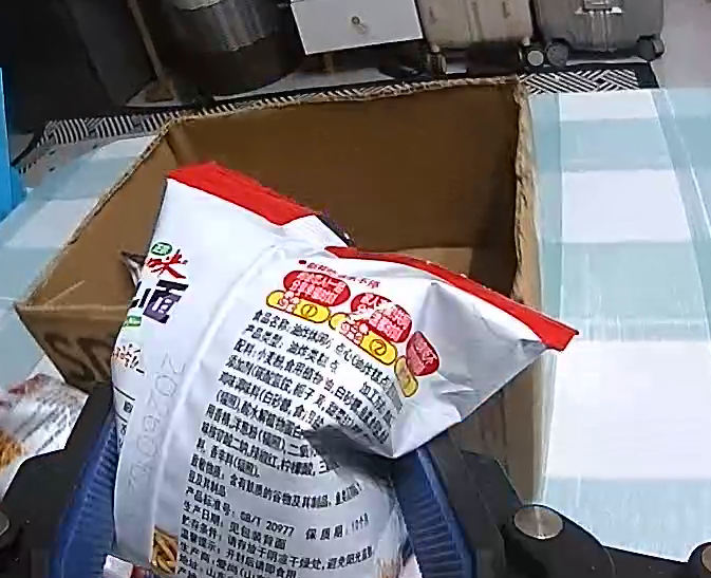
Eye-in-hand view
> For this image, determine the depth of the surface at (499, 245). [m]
0.357 meters
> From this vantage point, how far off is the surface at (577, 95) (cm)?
46.8 centimeters
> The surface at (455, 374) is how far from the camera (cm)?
10.2 centimeters
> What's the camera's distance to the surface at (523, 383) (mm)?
182 millimeters
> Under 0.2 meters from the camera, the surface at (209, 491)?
yes
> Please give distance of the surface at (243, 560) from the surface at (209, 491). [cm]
1.3 centimeters
